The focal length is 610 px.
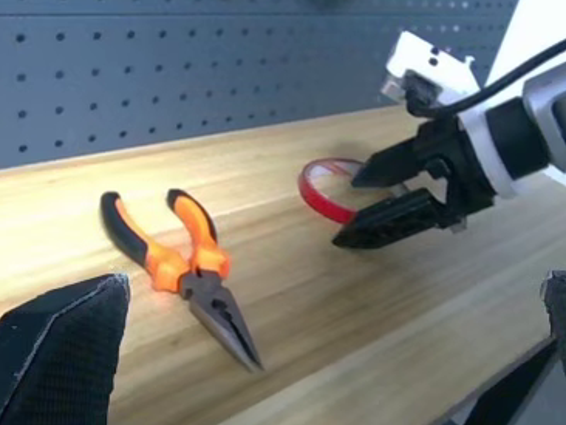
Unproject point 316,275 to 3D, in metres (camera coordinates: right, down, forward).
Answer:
(0.020, 0.040, 0.383)

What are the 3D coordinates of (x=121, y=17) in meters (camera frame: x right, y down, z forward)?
(-0.104, -0.125, 0.397)

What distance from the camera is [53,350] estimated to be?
0.075 m

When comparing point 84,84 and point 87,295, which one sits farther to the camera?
point 84,84

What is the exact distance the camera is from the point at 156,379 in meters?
0.289

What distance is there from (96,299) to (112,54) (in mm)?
347

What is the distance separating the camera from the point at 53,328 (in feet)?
0.253

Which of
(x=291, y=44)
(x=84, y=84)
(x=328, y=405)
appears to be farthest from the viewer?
(x=291, y=44)

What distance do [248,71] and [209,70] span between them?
40 millimetres

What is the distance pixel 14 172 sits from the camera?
403mm

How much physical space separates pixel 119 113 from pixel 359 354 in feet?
0.793

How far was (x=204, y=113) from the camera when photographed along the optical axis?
19.32 inches

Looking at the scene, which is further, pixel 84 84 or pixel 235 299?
pixel 84 84

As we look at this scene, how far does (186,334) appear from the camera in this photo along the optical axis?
316 mm

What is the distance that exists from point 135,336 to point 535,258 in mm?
309

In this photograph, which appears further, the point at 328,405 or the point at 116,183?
the point at 116,183

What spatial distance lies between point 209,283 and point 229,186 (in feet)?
0.431

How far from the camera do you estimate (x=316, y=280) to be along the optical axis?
1.242 feet

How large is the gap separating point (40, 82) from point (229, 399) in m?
0.235

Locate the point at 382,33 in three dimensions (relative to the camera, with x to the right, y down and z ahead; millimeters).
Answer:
(94, -169, 583)

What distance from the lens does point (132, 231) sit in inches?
14.14

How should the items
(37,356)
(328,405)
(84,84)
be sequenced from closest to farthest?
(37,356) → (328,405) → (84,84)

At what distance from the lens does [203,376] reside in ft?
0.969
